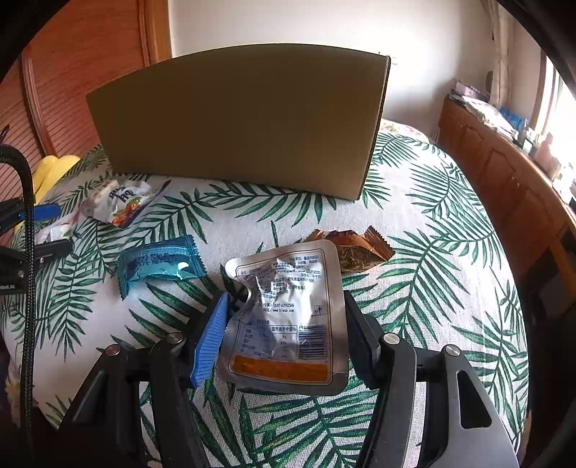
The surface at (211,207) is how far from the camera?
17.5 cm
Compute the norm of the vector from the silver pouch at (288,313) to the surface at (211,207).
11.4 cm
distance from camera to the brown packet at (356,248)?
11.9 cm
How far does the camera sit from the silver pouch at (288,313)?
10.2 cm
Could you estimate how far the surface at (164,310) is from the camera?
11.7 cm
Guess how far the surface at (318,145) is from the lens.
14.8 cm
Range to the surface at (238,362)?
9.3 cm
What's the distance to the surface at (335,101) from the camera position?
11.9 cm
